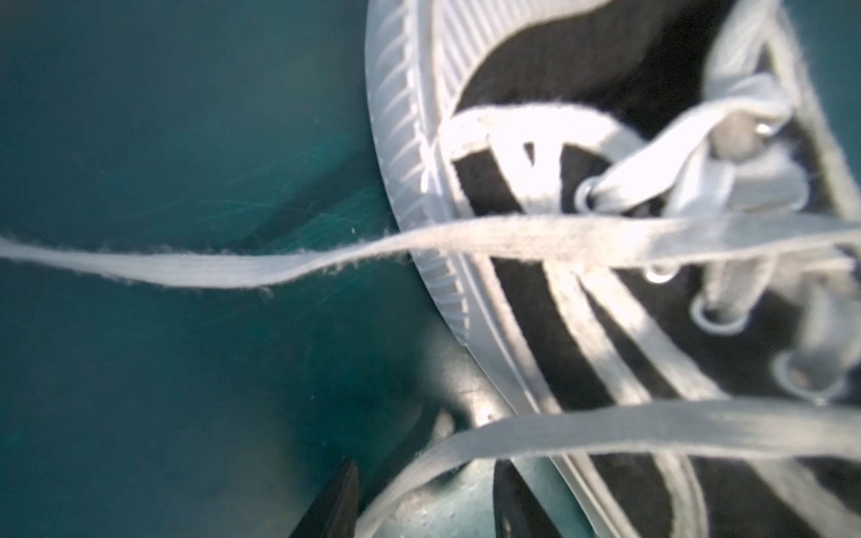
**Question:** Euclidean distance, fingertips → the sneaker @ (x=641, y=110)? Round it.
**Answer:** 0.10 meters

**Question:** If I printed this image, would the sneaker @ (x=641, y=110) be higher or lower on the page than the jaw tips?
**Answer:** higher

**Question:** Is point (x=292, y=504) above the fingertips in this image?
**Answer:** no

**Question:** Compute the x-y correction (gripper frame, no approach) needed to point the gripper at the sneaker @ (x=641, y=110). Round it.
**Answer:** right: 0.04 meters, up: 0.09 meters

